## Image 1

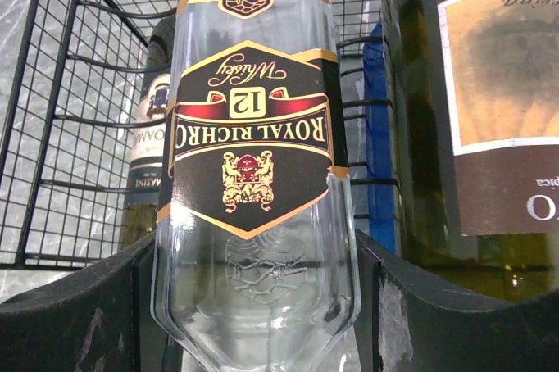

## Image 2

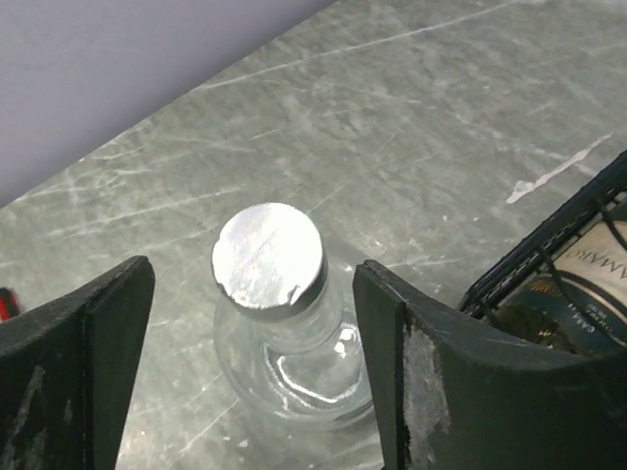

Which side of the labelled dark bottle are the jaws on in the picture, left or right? Left.
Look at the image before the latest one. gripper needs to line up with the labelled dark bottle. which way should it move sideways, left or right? Left.
